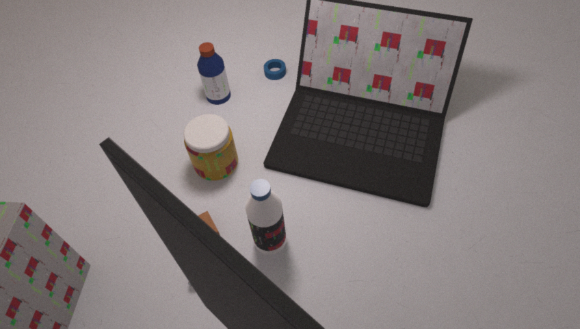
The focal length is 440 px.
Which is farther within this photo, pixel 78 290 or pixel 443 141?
pixel 443 141

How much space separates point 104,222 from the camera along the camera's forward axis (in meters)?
0.820

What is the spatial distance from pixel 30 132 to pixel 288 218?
0.602m

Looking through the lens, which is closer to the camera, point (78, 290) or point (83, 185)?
point (78, 290)

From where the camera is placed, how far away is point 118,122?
962 mm

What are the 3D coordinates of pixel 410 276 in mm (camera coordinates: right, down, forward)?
(199, 184, 731)

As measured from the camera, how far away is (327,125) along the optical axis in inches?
35.80

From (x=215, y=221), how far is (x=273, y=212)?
0.602 feet

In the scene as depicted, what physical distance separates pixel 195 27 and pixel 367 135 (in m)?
0.550

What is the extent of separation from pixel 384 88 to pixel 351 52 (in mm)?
101

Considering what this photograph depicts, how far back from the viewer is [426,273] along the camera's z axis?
733 millimetres

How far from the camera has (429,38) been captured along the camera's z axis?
857mm

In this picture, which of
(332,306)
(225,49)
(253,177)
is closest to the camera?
(332,306)

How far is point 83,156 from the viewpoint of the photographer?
91.3 centimetres

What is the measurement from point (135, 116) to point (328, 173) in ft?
1.468

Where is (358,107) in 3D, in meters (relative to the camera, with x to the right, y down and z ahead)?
(0.145, -0.120, 0.934)

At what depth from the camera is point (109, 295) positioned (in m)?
0.739

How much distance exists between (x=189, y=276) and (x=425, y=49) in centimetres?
65.0

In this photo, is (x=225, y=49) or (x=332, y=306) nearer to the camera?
(x=332, y=306)

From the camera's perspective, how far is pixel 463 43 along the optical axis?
0.843m

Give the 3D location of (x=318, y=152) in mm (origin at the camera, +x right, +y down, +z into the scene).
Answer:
(56, -24, 873)

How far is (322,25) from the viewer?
908 millimetres

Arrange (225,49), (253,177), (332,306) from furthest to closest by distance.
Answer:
1. (225,49)
2. (253,177)
3. (332,306)
